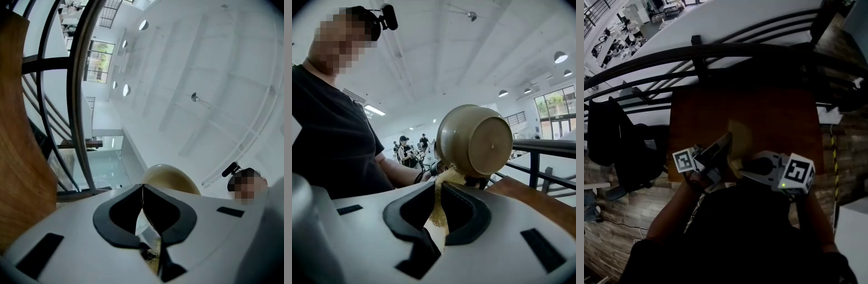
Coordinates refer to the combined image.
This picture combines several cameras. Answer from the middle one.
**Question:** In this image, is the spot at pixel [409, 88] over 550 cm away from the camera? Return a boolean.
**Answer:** false

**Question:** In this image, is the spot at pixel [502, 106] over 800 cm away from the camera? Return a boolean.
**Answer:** false

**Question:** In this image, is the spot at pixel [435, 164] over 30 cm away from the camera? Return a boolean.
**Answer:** false

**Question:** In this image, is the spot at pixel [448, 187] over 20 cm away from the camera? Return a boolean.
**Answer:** false

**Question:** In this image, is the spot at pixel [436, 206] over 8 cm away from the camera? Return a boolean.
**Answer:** true

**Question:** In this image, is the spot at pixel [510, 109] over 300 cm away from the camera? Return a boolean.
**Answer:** true

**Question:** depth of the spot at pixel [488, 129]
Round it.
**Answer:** In this image, the depth of the spot at pixel [488, 129] is roughly 9 cm.

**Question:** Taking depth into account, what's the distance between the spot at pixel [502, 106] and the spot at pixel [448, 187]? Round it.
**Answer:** The distance of the spot at pixel [502, 106] from the spot at pixel [448, 187] is about 669 cm.

